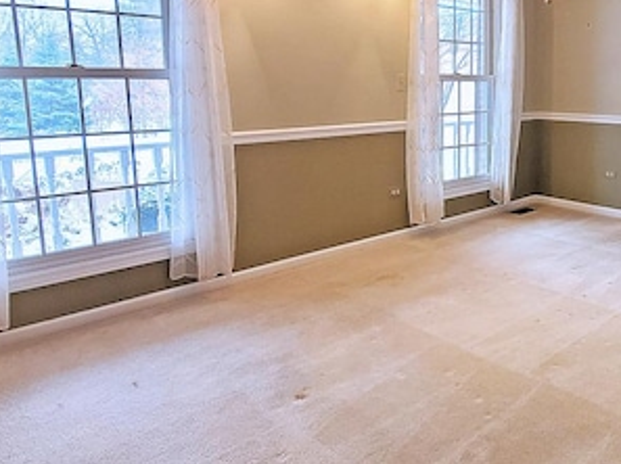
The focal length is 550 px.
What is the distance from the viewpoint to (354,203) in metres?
4.14

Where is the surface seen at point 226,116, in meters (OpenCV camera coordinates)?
(-0.44, -0.69, 3.39)

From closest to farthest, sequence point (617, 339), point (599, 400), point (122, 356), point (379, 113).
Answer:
point (599, 400), point (617, 339), point (122, 356), point (379, 113)

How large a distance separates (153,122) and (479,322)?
2140 millimetres

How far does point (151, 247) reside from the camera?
137 inches

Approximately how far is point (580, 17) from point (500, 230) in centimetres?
222

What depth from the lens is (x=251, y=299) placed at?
3465mm

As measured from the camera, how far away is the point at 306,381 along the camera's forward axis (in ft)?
8.24

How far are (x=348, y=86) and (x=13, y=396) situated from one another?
252 cm

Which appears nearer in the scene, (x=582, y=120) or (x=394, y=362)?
(x=394, y=362)

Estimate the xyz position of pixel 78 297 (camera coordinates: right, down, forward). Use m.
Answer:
(-1.14, 0.32, 3.35)

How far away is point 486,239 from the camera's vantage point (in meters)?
4.20

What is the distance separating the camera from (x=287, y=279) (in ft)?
12.3

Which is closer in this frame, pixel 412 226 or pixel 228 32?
pixel 228 32

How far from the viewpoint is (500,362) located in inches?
95.3

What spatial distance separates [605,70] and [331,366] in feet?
12.4

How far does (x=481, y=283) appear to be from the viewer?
3335 millimetres

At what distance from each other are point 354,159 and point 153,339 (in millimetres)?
1788

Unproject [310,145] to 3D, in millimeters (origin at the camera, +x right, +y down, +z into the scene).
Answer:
(39, -608, 3849)

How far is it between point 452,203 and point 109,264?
8.86 feet

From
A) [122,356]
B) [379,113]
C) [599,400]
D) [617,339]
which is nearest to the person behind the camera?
[599,400]

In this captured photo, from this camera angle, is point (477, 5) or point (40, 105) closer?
point (40, 105)

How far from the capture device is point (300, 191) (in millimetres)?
3880
